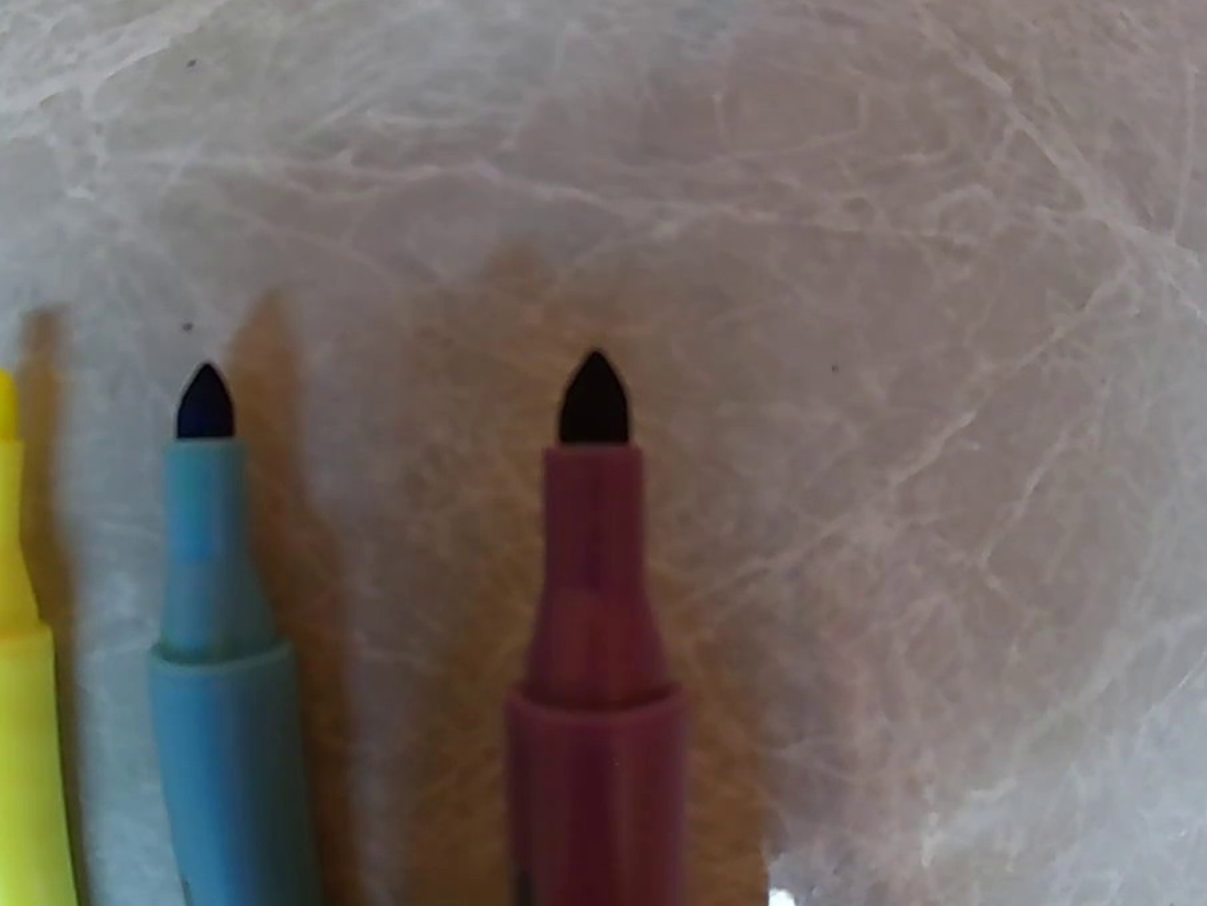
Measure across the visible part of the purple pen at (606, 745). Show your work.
Actual span: about 1.4 cm
Edges: (508, 745), (684, 745)
Span in pixels = 684 - 508 = 176 px
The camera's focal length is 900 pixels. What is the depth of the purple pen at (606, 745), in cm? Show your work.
Depth = focal length * actual span / span in pixels = 900 * 1.4 / 176 = 7.2 cm
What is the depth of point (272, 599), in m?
0.086
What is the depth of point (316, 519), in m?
0.085
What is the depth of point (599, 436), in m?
0.075
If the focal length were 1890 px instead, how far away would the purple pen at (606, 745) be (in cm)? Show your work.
Depth = focal length * actual span / span in pixels = 1890 * 1.4 / 176 = 15.0 cm
